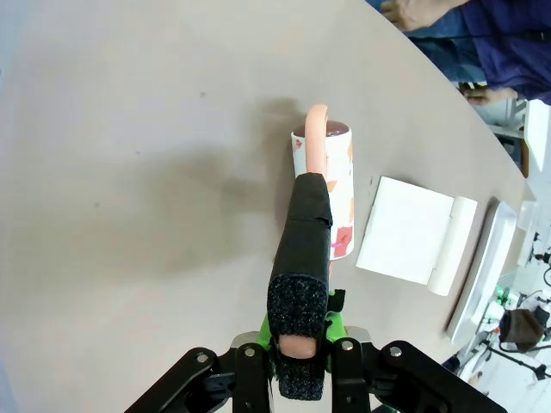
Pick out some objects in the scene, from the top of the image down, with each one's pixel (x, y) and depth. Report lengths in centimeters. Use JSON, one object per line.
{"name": "white paper notebook", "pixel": [415, 234], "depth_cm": 31.0}
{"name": "brown bag", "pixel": [520, 327], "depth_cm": 64.3}

